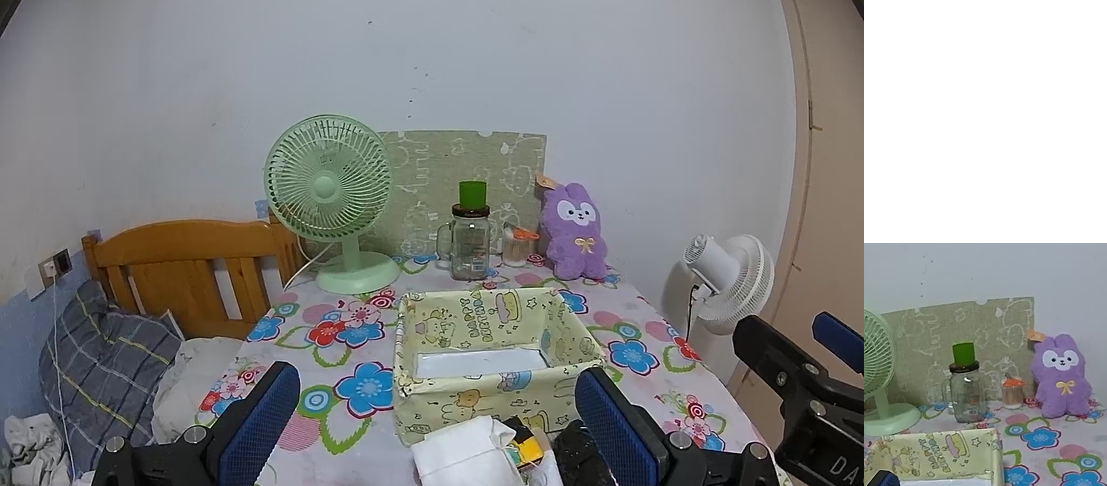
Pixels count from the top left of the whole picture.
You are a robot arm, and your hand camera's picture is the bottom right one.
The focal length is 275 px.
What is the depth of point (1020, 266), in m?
0.67
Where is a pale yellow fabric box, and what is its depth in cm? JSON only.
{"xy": [944, 482], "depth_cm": 42.8}
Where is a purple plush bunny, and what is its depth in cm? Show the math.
Position in the image: (1062, 375)
Endpoints: (1037, 382), (1085, 374)
Span in the image = sqrt((1085 - 1037)^2 + (382 - 374)^2) = 49 px
Actual span: about 12.1 cm
Depth = focal length * actual span / span in the image = 275 * 12.1 / 49 = 67.9 cm
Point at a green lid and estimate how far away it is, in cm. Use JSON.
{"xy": [964, 354], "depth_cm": 61.9}
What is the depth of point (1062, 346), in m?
0.70
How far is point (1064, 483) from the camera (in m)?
0.43
